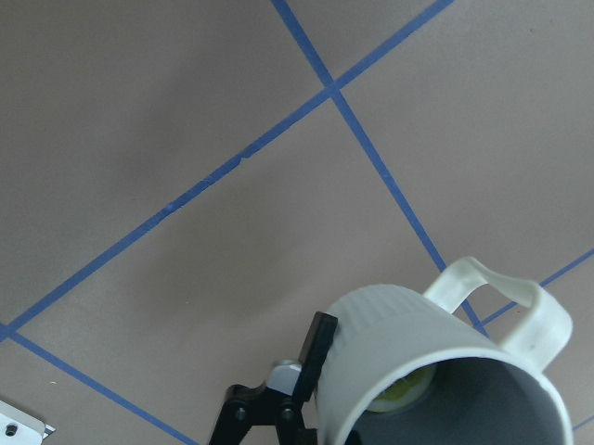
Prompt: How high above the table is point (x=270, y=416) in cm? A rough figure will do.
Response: 25 cm.

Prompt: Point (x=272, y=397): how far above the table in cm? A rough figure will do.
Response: 24 cm.

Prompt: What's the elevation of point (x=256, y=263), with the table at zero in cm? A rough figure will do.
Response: 0 cm.

